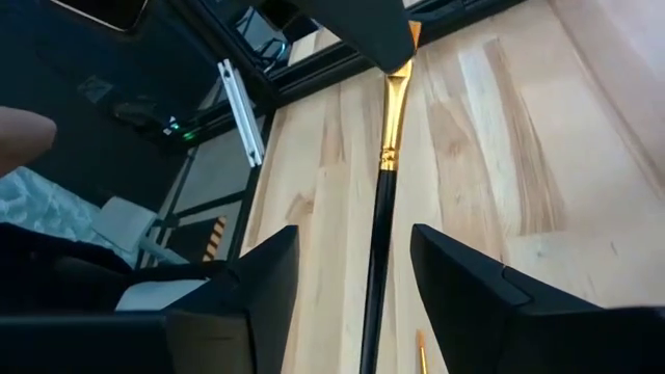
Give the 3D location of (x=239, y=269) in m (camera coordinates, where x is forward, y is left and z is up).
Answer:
(0.073, 0.020, -0.019)

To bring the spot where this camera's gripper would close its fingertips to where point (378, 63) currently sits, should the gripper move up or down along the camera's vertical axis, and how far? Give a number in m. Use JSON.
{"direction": "up", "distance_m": 0.054}

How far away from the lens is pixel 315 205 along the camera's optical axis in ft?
1.213

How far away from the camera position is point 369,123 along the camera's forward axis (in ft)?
1.307

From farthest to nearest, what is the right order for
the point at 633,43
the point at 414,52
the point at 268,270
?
1. the point at 633,43
2. the point at 414,52
3. the point at 268,270

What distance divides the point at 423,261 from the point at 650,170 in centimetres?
22.6

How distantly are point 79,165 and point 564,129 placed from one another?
2278 mm

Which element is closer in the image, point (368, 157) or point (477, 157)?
point (477, 157)

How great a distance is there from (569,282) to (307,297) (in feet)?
0.665

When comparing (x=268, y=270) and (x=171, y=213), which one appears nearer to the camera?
(x=268, y=270)

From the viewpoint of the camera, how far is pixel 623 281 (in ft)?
0.650

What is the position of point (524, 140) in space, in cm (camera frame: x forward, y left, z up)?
(28.2, -16.2, 3.6)

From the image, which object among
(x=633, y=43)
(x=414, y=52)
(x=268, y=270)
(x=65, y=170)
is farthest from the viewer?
(x=65, y=170)

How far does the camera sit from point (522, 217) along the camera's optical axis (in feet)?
0.815

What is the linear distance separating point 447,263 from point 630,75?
0.974 feet

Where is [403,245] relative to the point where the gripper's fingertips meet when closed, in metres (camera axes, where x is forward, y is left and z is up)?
(0.178, -0.051, -0.034)

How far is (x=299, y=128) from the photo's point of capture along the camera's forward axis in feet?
1.537

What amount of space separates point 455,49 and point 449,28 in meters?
0.035

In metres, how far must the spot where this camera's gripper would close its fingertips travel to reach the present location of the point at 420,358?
0.168

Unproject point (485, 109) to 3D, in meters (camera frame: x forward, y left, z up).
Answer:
(0.320, -0.148, 0.071)

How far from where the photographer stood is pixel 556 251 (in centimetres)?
22.4

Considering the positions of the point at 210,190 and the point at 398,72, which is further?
the point at 210,190

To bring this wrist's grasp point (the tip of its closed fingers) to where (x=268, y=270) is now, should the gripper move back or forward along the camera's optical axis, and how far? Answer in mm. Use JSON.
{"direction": "back", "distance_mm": 36}

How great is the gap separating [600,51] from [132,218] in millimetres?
822

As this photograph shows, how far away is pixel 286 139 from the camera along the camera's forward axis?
18.53 inches

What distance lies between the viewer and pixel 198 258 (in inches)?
71.74

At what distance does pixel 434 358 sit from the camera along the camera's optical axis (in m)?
0.227
